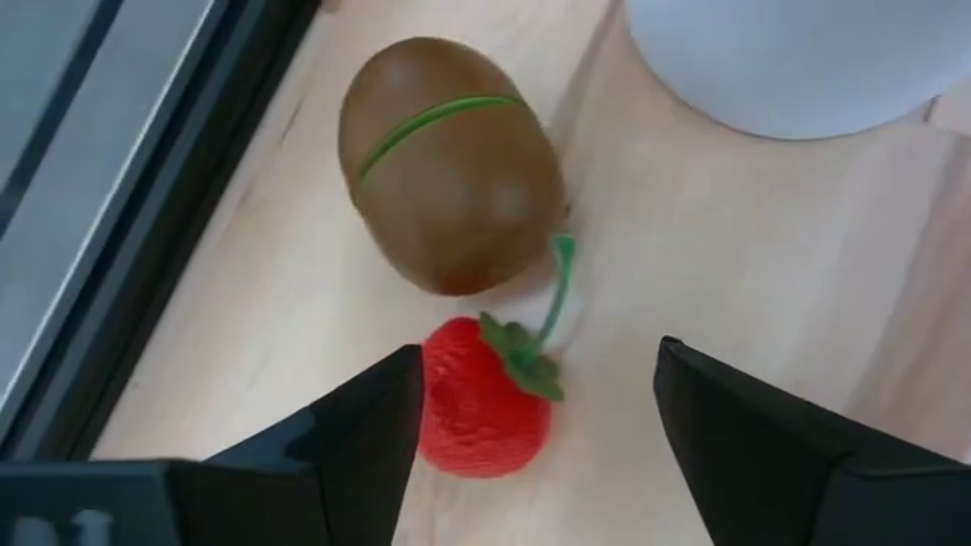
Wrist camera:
Distance of the brown kiwi from the gripper fingertips? (in m)
=> Something like 0.047 metres.
How far am I from the large strawberry, measured at the fingertips? (in m)
=> My estimate: 0.012 metres.
